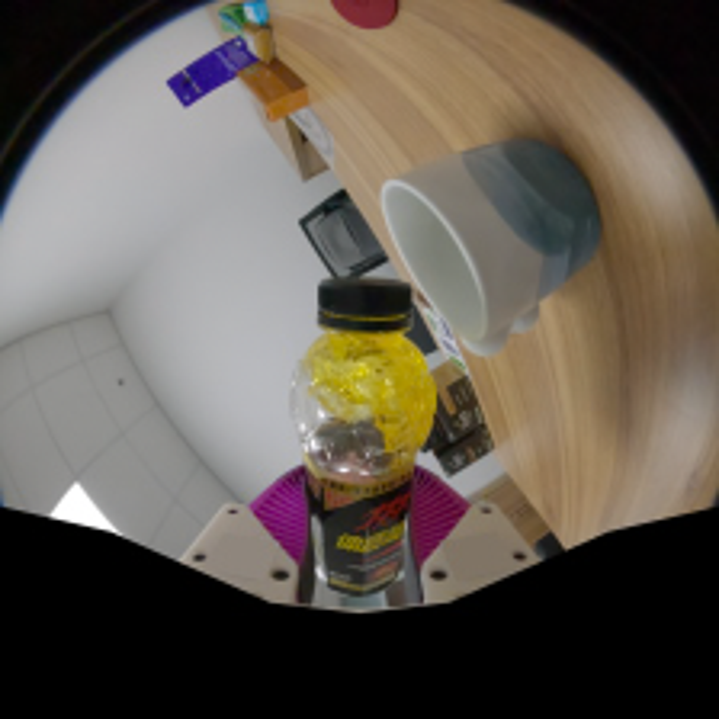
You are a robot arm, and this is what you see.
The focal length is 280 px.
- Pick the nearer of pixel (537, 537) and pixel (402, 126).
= pixel (402, 126)
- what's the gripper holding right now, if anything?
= a plastic bottle with a black cap
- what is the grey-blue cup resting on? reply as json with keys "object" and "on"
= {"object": "grey-blue cup", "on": "wooden table"}
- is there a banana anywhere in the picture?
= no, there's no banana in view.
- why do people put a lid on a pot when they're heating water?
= it keeps the heat in so the water boils faster.
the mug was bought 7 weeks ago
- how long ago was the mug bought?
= it was bought 7 weeks ago.
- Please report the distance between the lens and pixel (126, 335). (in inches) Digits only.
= 65.9
